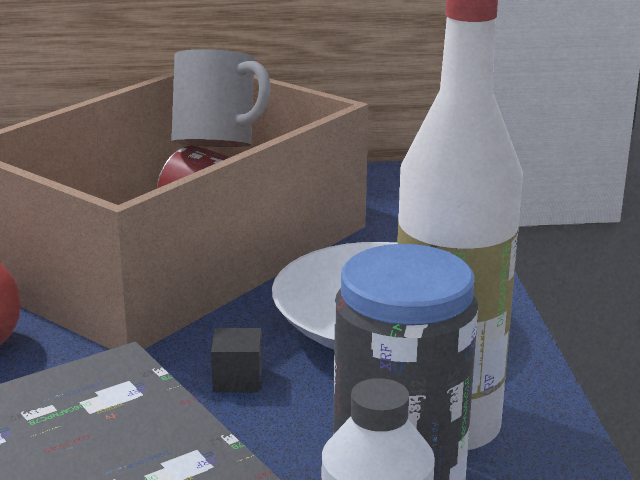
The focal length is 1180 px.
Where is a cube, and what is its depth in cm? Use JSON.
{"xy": [236, 360], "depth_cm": 83.2}
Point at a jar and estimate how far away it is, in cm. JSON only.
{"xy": [411, 341], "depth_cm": 65.3}
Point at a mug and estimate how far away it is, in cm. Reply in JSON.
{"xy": [216, 97], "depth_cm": 101.1}
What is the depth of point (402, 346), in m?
0.66
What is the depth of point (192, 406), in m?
0.78
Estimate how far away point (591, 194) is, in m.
2.83
